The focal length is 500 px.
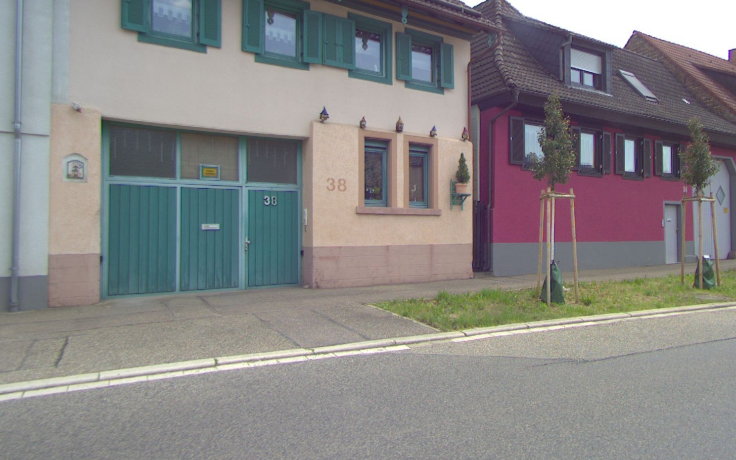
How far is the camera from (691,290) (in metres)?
9.08

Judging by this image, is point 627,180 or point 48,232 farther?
point 627,180

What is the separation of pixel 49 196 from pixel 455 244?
803cm

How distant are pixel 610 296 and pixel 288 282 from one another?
6169mm

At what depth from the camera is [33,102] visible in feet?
25.6

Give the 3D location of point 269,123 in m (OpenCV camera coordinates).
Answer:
(-1.90, -2.00, 9.77)

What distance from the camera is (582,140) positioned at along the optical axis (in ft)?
46.7

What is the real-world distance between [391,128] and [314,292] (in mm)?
4089

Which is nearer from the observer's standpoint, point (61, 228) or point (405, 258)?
point (61, 228)

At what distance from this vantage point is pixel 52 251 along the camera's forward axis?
316 inches

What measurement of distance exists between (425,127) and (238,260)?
516cm

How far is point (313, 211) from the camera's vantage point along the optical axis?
1007 centimetres

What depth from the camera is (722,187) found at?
18366 mm

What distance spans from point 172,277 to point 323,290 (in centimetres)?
272

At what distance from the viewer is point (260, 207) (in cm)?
1004

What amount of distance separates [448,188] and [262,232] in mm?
4422

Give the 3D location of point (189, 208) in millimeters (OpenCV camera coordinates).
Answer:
(-3274, -392, 9370)

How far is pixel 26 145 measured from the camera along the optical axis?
25.6ft

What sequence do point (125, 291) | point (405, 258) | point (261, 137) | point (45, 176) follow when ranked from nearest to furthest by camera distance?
point (45, 176) < point (125, 291) < point (261, 137) < point (405, 258)

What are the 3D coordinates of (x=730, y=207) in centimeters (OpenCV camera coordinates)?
(1399, -85, 1838)

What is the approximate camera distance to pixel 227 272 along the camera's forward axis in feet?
31.8

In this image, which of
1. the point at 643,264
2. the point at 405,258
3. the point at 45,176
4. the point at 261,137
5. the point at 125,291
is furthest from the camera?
the point at 643,264
